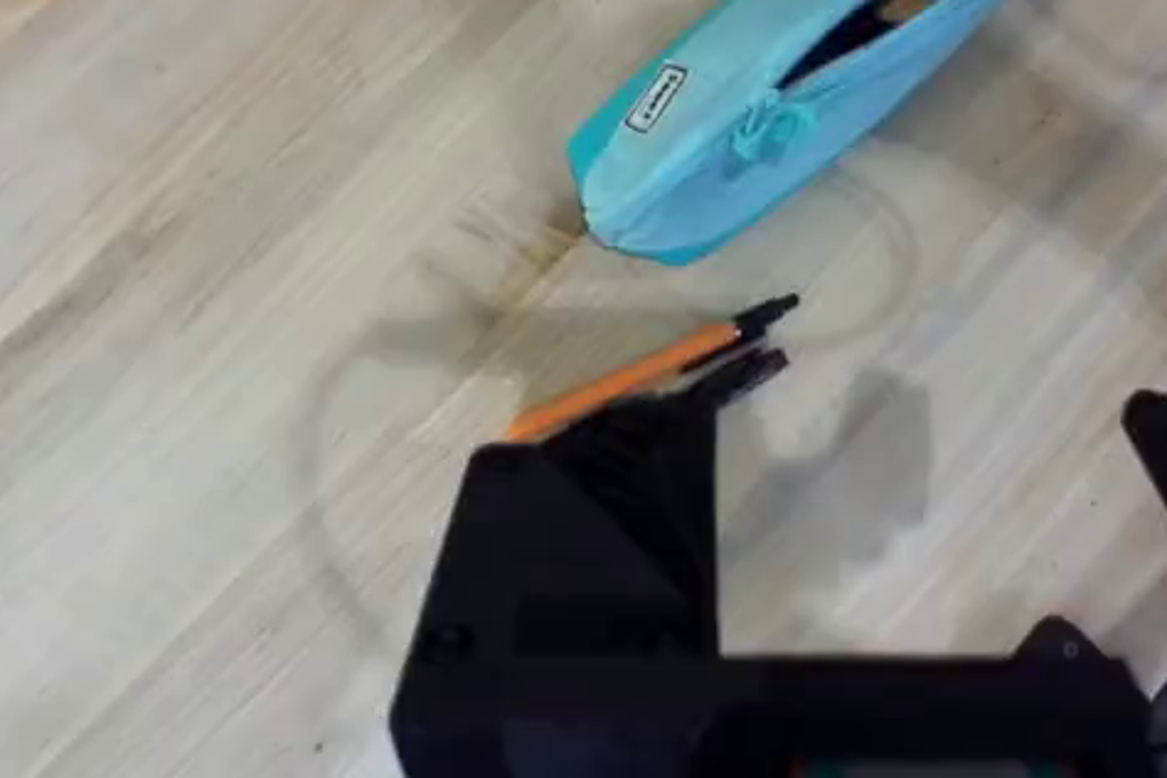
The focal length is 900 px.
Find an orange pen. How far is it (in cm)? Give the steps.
Pixel: (717, 338)
Opposite edges: (506, 434), (796, 304)
Apparent span = √((796 − 506)² + (434 − 304)²) = 318 px
True span ≈ 14.5 cm
Depth = focal length × true span ÷ apparent span = 900 × 14.5 ÷ 318 = 41.0 cm
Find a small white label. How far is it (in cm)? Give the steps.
Pixel: (658, 97)
Opposite edges: (633, 130), (677, 67)
Apparent span = √((677 − 633)² + (130 − 67)²) = 77 px
True span ≈ 3.2 cm
Depth = focal length × true span ÷ apparent span = 900 × 3.2 ÷ 77 = 37.4 cm
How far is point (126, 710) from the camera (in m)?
0.372
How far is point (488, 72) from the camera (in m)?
0.409
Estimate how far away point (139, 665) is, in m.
0.373
